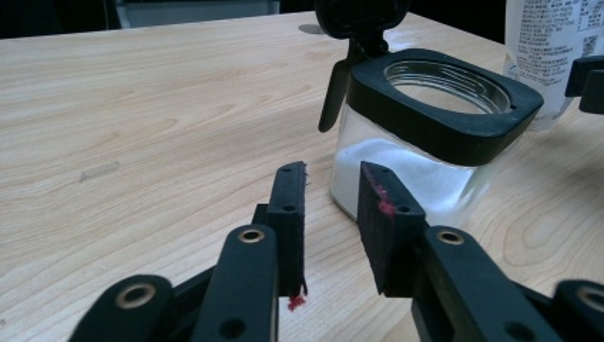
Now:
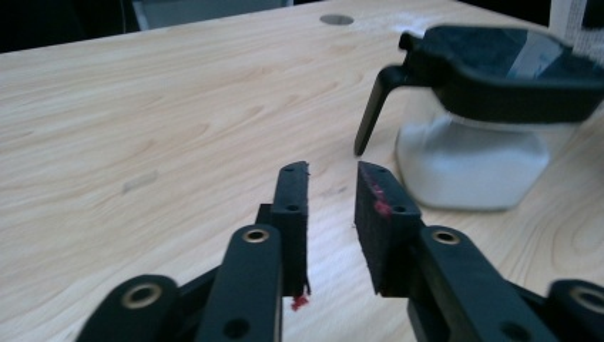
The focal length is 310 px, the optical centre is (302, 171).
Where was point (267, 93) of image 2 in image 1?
[239, 92]
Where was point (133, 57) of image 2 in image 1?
[106, 53]
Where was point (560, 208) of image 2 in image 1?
[514, 207]
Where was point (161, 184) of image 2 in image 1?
[122, 174]
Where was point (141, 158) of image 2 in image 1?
[104, 149]
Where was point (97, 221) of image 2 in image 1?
[49, 208]
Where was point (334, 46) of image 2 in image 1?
[310, 53]
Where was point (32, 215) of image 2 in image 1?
out of view
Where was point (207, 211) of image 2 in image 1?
[166, 201]
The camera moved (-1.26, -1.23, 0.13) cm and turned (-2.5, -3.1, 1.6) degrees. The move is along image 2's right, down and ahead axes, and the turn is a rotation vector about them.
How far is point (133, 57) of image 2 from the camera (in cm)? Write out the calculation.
In image 1: (106, 53)
Lens distortion: small
Without the rotation = (106, 53) rotated by (2.5, 3.1, -1.6) degrees = (122, 47)
Parallax in x = 122 - 133 = -11 px
Pixels from centre = 122 - 302 = -180 px
Depth = (focal length * move right - pixels from centre * move ahead) / parallax = (310 * (-1.26) - (-180) * 0.13) / (-11) = (-390.6 - (-23.4)) / (-11) = -367.2 / (-11) = 33.4 cm
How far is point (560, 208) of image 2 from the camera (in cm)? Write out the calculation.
In image 1: (514, 207)
Lens distortion: small
Without the rotation = (514, 207) rotated by (2.5, 3.1, -1.6) degrees = (539, 188)
Parallax in x = 539 - 560 = -21 px
Pixels from centre = 539 - 302 = 237 px
Depth = (focal length * move right - pixels from centre * move ahead) / parallax = (310 * (-1.26) - 237 * 0.13) / (-21) = (-390.6 - 30.81) / (-21) = -421.41 / (-21) = 20.1 cm
